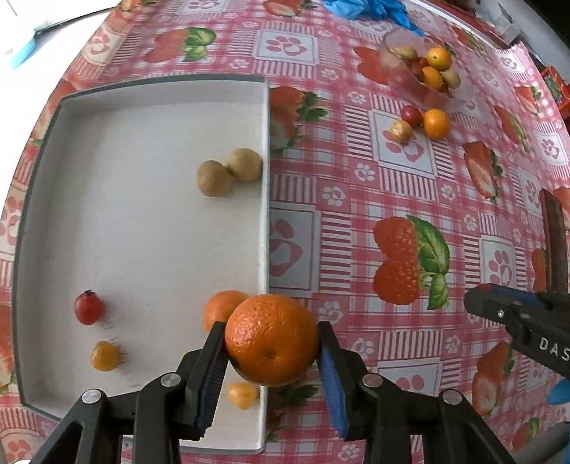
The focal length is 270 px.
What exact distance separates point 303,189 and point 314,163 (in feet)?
0.093

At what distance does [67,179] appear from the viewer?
19.5 cm

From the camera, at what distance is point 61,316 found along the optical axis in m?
0.165

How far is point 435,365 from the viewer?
0.201 metres

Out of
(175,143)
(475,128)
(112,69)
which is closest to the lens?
(175,143)

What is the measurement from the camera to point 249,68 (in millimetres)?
259

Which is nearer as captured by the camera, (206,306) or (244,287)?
(206,306)

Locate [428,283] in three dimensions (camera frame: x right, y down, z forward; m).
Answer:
(0.132, 0.044, 0.220)

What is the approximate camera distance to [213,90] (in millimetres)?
223

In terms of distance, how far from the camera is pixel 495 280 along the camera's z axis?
23.1 centimetres

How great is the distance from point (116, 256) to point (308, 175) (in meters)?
0.175

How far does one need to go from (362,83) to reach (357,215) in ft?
0.555

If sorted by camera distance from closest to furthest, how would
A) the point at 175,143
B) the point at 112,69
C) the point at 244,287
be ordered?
the point at 244,287 < the point at 175,143 < the point at 112,69

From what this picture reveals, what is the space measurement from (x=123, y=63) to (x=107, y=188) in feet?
0.612

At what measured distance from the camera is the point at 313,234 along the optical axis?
217 mm

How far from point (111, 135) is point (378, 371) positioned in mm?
326

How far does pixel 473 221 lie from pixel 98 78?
0.466m

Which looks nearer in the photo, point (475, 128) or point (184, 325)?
point (184, 325)

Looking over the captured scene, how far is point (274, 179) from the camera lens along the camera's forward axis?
0.226m

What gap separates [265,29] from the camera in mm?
285

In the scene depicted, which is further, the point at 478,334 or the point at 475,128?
the point at 475,128

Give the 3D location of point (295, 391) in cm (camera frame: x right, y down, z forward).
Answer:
(1.0, 12.2, 18.3)

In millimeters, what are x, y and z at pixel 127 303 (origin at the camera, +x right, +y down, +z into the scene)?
(-123, 53, 179)
